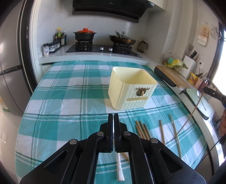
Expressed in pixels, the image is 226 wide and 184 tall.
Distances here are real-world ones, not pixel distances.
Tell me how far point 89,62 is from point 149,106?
53.0cm

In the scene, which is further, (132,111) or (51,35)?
(51,35)

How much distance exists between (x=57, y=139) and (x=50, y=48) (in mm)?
782

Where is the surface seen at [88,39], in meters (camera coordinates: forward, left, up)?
(0.746, 0.244, 0.560)

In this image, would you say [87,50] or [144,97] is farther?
[87,50]

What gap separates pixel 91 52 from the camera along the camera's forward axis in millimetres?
688

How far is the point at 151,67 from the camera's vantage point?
2.474 ft

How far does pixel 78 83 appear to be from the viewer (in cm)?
42.3

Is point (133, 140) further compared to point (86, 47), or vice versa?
point (86, 47)

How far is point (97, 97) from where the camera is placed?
37.1cm

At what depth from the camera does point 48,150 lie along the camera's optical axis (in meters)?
0.163

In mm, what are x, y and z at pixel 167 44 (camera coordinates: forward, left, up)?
(763, -656, 575)

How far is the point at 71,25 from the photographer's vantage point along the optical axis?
79.2 cm

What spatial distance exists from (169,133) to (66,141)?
38.6 centimetres

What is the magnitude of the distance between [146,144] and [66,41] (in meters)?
1.289

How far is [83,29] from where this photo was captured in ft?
2.280

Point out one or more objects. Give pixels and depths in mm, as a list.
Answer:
- cream holder (123, 96): 289 mm
- spoon (119, 168): 173 mm
- checked cloth (63, 106): 300 mm

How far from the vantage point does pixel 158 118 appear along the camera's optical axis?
33.2cm
